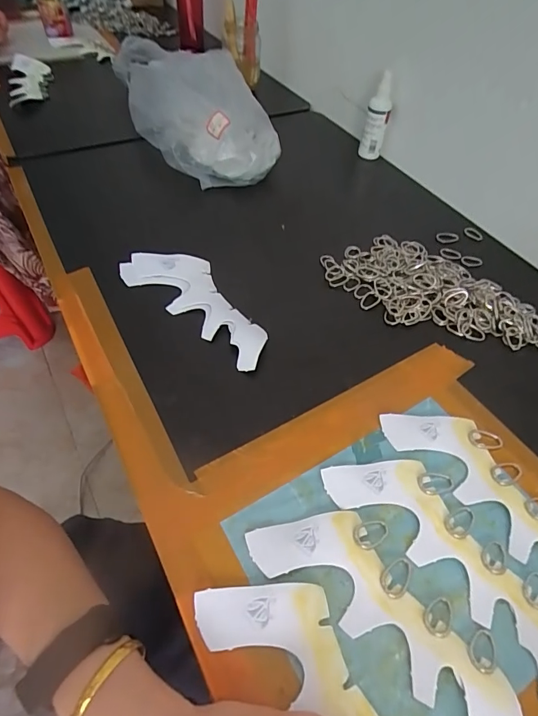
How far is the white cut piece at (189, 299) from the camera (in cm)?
49.1
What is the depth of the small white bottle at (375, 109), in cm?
70.8
